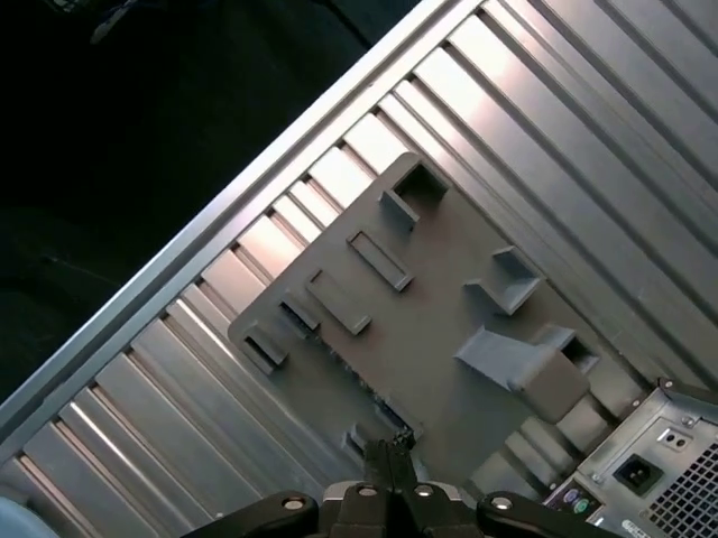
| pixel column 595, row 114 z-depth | 360 millimeters |
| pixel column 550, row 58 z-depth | 362 millimeters |
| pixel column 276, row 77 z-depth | 1202 millimeters |
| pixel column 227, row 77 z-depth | 1202 millimeters |
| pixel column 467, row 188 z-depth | 357 millimeters |
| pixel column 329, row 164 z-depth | 359 millimeters |
